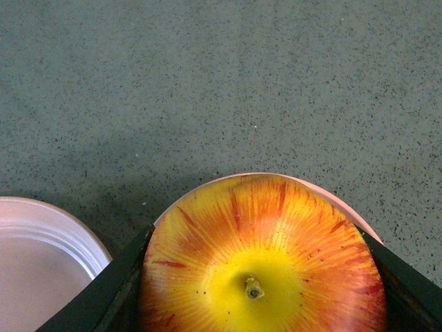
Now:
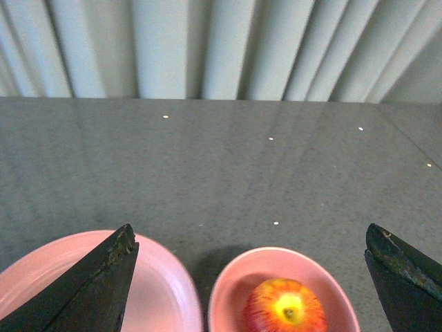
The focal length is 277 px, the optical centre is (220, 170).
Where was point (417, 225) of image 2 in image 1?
out of view
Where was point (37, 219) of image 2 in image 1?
out of view
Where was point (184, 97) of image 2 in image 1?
out of view
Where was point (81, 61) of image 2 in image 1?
out of view
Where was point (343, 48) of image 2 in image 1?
out of view
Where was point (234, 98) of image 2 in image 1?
out of view
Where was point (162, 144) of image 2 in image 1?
[73, 40]
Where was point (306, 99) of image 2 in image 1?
out of view
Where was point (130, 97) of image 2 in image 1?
out of view
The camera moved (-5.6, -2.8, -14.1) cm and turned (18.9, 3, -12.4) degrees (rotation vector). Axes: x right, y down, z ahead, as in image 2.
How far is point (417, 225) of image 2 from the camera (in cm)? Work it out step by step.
Same point in image 1: out of view, so can't triangulate
Estimated depth ≈ 42.4 cm
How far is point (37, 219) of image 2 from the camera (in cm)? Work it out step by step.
Same point in image 1: out of view, so can't triangulate
Estimated depth ≈ 32.8 cm
